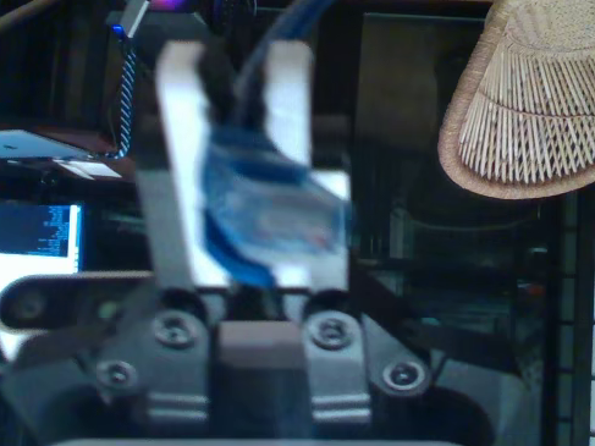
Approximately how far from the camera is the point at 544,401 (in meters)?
2.367

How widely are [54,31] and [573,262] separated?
1727 millimetres

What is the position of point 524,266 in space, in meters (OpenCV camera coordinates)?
(0.756, 0.146, 2.469)

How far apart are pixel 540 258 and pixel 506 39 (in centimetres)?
86.3

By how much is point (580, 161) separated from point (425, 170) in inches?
25.12

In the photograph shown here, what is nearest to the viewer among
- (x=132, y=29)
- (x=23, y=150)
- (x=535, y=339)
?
(x=132, y=29)

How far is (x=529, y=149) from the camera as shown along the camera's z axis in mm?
2031

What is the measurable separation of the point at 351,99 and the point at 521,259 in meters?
0.779

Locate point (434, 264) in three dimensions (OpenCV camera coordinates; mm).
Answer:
(470, 143, 2546)

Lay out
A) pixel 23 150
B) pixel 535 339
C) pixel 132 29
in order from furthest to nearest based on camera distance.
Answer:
pixel 535 339
pixel 23 150
pixel 132 29

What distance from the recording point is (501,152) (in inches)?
79.24

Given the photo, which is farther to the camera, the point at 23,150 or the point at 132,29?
the point at 23,150

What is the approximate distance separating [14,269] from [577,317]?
5.499ft

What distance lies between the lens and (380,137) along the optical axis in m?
2.565

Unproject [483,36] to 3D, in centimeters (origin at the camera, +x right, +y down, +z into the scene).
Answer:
(44.2, -44.5, 177.5)

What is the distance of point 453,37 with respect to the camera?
2.572 meters

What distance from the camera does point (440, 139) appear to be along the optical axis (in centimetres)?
185.2

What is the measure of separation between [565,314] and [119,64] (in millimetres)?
1569

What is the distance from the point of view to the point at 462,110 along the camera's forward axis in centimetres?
180.4

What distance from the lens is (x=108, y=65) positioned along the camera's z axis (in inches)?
66.37

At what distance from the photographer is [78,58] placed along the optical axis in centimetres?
207.0

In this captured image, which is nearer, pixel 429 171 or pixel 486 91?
pixel 486 91
